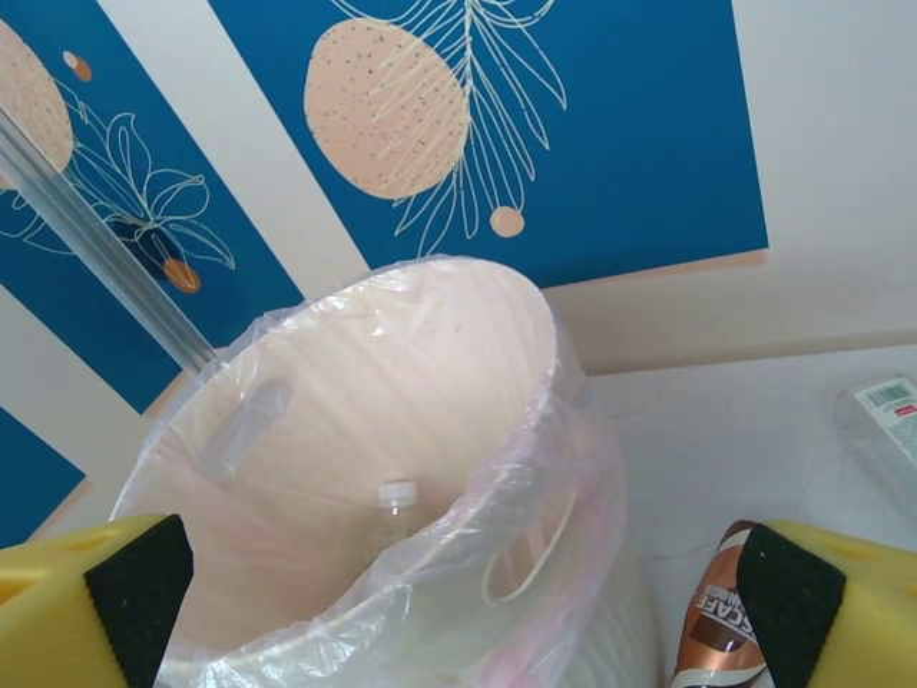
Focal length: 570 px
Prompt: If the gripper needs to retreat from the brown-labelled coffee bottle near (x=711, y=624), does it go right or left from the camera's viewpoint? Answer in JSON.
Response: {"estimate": "left"}

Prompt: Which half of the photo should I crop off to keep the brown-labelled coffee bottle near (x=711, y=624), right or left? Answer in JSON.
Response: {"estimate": "left"}

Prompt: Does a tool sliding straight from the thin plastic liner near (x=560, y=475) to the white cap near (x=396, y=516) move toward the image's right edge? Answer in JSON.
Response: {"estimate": "no"}

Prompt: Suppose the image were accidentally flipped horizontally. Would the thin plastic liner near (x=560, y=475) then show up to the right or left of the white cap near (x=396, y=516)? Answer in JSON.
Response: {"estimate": "left"}

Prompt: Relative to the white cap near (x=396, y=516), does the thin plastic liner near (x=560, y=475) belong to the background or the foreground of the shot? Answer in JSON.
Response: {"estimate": "the foreground"}

